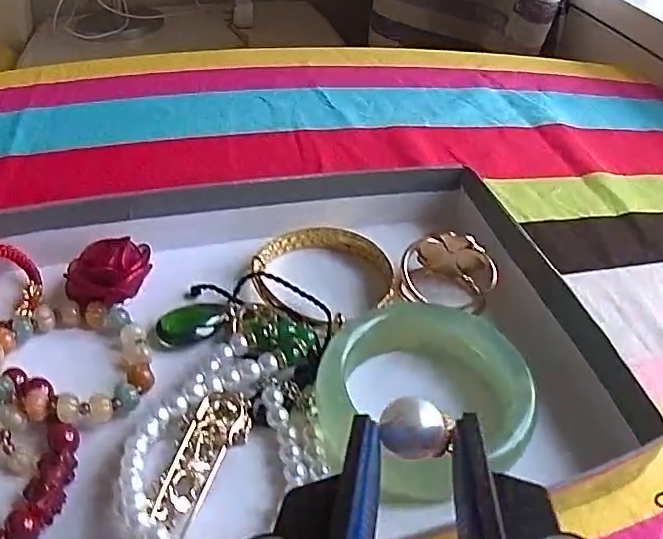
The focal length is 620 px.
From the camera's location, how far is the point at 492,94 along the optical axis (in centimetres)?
45.8

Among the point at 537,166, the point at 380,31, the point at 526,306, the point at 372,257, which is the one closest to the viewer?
the point at 526,306

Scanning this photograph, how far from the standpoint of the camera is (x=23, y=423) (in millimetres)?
184

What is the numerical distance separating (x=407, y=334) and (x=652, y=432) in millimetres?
98

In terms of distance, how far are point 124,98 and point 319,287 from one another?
0.759 feet

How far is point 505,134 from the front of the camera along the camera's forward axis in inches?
16.01

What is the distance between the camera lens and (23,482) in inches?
7.03

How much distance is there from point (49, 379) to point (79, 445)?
0.033 m

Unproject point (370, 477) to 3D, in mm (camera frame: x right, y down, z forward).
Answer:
(6, 35, 100)

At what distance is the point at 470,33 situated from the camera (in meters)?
0.824

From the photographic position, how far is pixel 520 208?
0.334 metres

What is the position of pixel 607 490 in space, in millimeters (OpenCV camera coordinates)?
(95, 78, 191)

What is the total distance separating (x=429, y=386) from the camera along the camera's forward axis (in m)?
0.226

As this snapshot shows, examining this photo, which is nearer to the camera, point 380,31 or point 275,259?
point 275,259

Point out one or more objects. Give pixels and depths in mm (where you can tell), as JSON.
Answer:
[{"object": "pale green jade bangle", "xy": [424, 391]}, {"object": "gold bangle", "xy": [325, 251]}, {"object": "gold pendant", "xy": [189, 456], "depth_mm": 189}]

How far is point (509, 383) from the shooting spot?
21.0 cm

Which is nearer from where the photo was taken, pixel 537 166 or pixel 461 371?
pixel 461 371

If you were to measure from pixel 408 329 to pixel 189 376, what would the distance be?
84 millimetres
